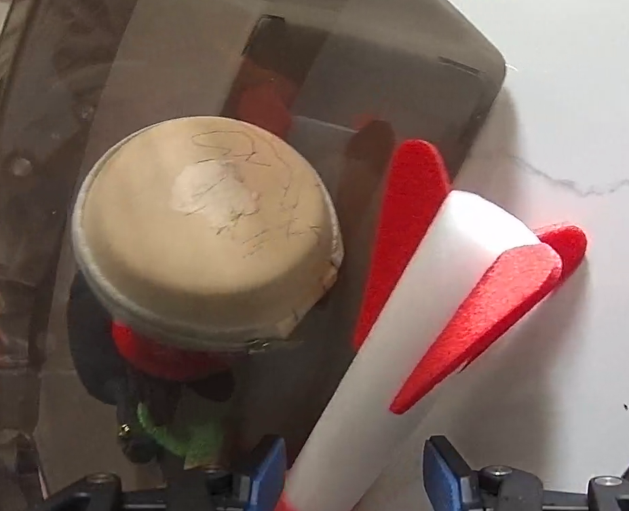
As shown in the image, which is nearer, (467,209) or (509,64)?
(467,209)

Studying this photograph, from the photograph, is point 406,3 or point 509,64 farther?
point 509,64

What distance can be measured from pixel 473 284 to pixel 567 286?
4.1 centimetres

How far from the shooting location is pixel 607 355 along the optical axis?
11.6 cm

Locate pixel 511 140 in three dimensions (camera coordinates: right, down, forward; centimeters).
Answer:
(6.0, -3.7, 14.6)

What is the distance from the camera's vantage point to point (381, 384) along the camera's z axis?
11.2 centimetres

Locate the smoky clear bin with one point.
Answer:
(31,143)

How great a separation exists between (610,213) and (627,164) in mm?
15

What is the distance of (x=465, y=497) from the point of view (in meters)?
0.090

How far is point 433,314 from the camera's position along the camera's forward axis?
0.109m

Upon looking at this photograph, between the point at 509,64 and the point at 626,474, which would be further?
the point at 509,64

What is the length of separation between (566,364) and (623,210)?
0.046 meters

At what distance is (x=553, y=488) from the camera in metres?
0.121

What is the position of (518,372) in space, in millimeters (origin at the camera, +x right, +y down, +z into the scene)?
(59, 33, 135)

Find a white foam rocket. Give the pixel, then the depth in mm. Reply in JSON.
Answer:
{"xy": [417, 314], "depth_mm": 111}

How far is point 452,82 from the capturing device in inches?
5.63

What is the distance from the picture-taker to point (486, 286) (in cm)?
10.5

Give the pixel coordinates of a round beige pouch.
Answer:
[207,226]

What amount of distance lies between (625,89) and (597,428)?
95 mm

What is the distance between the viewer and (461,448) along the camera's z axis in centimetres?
14.6
